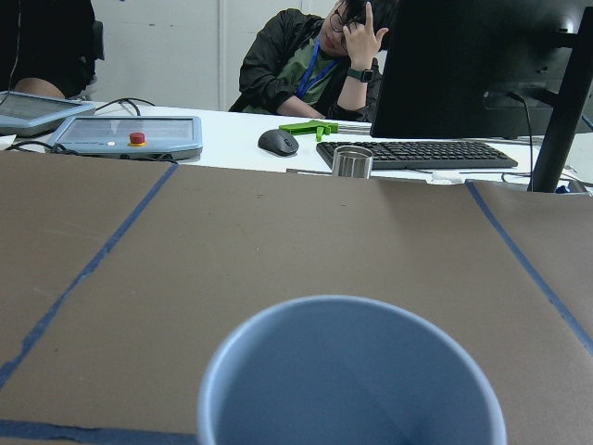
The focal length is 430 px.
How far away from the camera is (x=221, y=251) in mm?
403

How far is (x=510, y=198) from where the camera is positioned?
1.846 ft

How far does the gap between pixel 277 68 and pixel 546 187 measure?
3.266 feet

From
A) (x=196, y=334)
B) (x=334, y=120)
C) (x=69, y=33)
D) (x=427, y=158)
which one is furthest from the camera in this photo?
(x=69, y=33)

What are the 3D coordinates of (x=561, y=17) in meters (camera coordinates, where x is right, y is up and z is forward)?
(0.379, 0.293, 0.613)

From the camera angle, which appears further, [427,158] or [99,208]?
[427,158]

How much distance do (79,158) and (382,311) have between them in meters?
0.54

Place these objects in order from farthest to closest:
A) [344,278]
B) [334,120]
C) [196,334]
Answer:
[334,120] > [344,278] > [196,334]

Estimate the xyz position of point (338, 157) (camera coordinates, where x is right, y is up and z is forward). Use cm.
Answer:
(5.9, 9.3, 62.0)

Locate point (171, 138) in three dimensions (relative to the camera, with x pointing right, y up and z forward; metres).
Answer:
(-0.265, 0.174, 0.902)

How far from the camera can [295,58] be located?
4.692 ft

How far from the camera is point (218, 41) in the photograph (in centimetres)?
229.6

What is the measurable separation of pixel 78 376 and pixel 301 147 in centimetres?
79.4

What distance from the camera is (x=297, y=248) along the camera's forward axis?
41.7 centimetres

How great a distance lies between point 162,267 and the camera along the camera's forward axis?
14.73 inches

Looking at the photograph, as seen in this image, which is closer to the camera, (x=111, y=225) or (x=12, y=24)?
(x=111, y=225)

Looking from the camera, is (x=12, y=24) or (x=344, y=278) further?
(x=12, y=24)

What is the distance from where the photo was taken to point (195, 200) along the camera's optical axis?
49.4 centimetres

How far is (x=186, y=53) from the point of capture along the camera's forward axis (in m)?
2.33

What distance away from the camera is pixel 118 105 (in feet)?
3.76

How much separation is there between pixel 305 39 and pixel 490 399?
1468mm

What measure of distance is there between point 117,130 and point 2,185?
0.47 metres

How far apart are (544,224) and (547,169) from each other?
0.656ft
